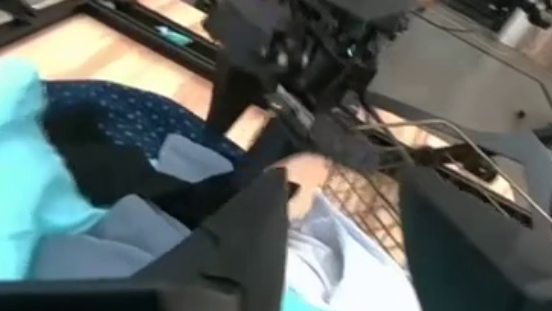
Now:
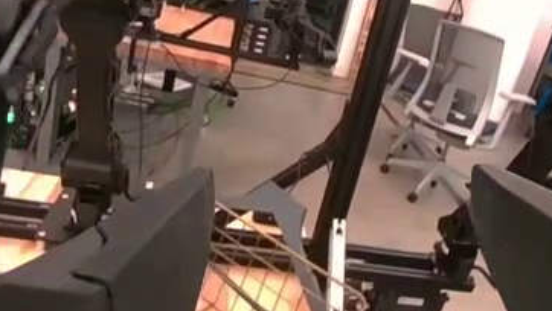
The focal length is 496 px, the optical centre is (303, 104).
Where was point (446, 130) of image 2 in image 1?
out of view
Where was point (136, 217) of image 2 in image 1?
on the gripper
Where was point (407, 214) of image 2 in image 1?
hidden
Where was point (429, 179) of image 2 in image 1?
out of view
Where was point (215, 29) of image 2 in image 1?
out of view
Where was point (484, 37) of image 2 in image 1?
out of view
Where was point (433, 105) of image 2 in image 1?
out of view
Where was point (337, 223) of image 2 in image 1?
out of view
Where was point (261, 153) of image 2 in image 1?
[411, 96]
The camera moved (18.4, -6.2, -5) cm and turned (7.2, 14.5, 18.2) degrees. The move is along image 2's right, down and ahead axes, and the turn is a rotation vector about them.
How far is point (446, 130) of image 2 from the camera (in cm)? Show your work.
In image 1: out of view, so can't triangulate
Depth ≈ 326.7 cm
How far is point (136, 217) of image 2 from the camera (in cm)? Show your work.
In image 1: it moves with the camera, so can't triangulate
Depth ≈ 7.8 cm
